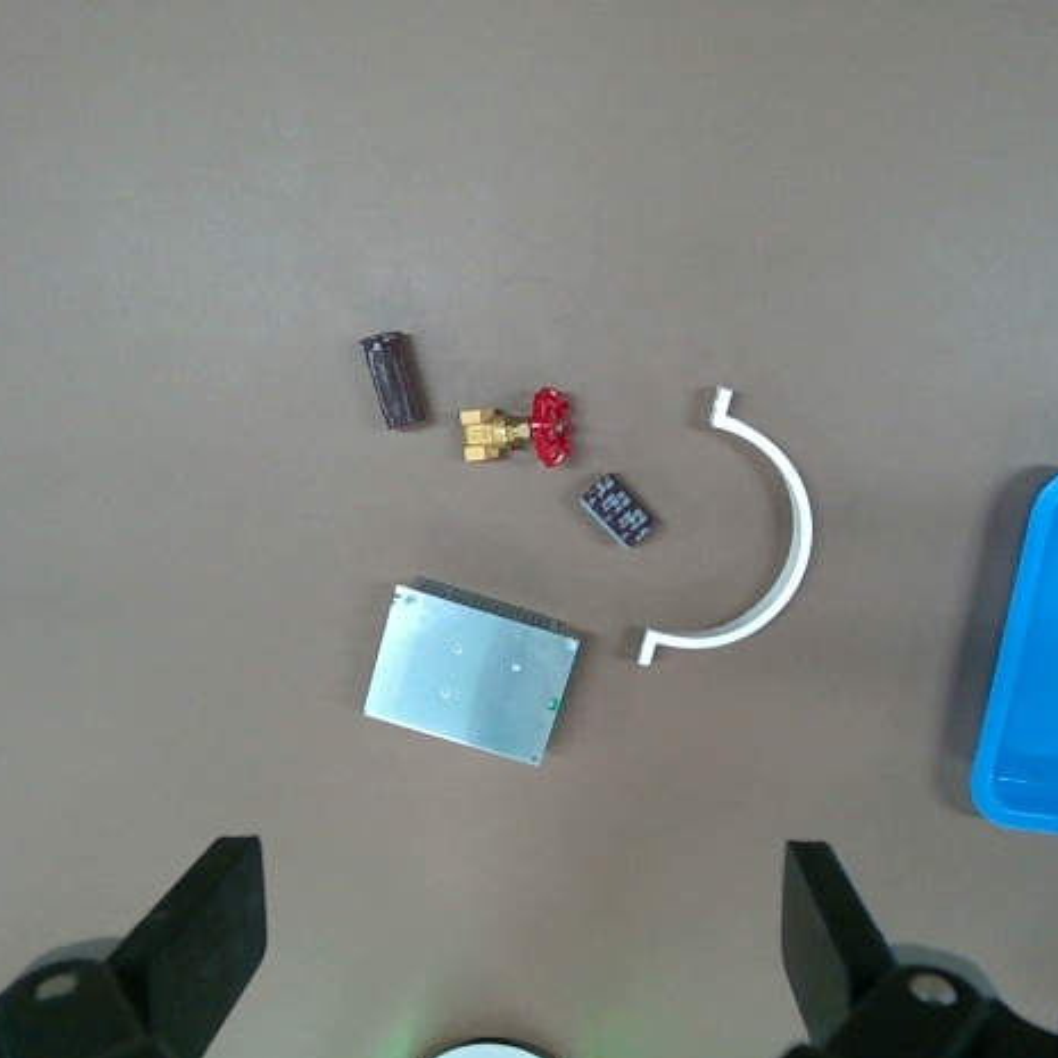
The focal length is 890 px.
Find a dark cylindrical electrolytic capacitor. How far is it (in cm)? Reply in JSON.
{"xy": [392, 378], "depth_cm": 58.6}
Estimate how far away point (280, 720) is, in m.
0.661
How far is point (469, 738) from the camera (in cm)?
61.9
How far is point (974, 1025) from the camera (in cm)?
9.8
